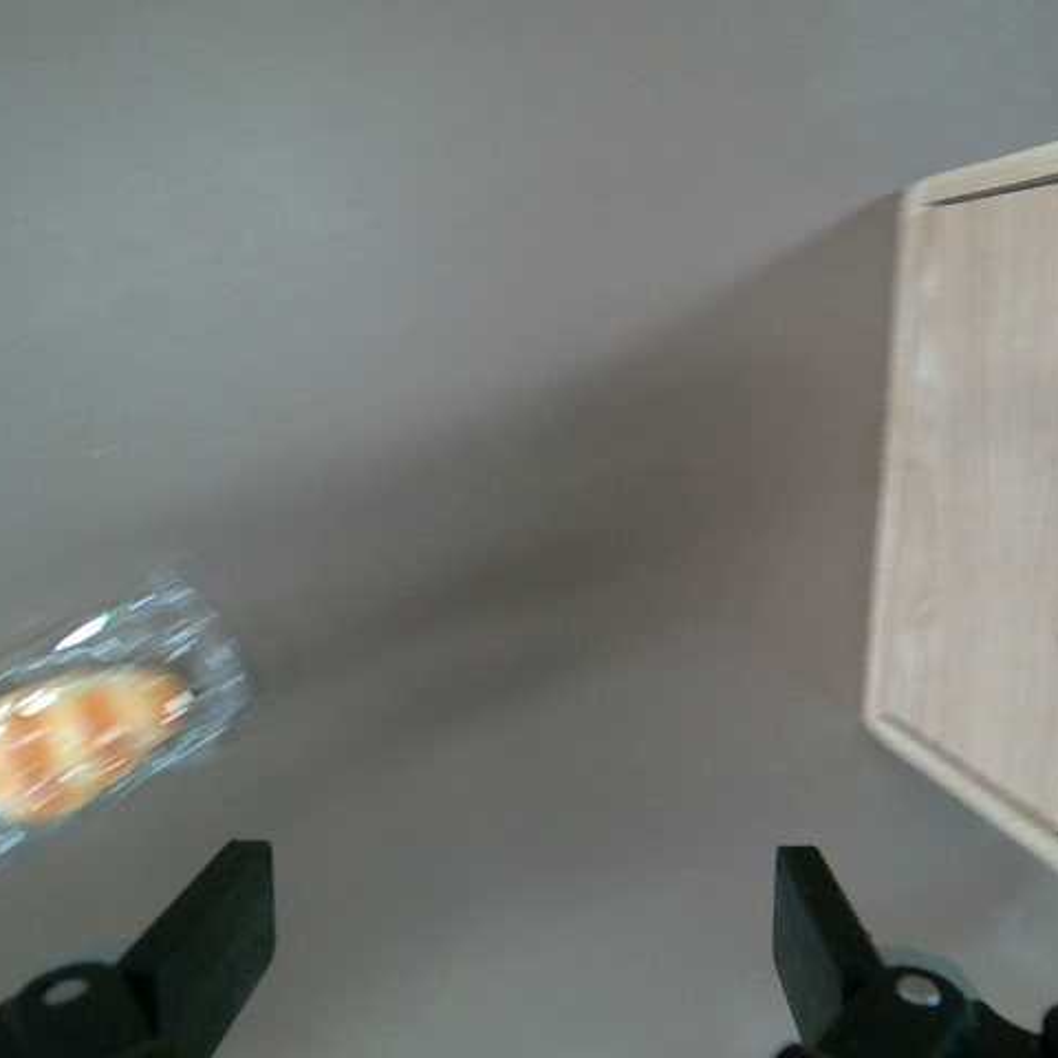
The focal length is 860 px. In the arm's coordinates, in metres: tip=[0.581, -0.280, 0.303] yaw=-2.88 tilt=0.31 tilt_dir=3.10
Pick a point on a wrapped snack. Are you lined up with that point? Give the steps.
Wrapped snack: pixel (36, 741)
Where the gripper would land: (380, 498)
Offset right in the image ≈ -0.177 m
Offset up in the image ≈ -0.111 m
Image right, in the arm's axes = (cos(yaw), sin(yaw)) = (cos(-2.88), sin(-2.88)) = (-0.966, -0.259)
Image up, in the arm's axes = (-sin(yaw), cos(yaw)) = (0.259, -0.966)
Move = offset right × image right + offset up × image up = -0.177 × (-0.966, -0.259) + (-0.111) × (0.259, -0.966) = (0.142, 0.153) m
Goal = tip + move = (0.581, -0.280) + (0.142, 0.153) = (0.723, -0.127) m
Length of the move = √(0.142² + 0.153²) = 0.209 m
Lined up (within 0.02 m)? 0.209 ≥ 0.02, so no
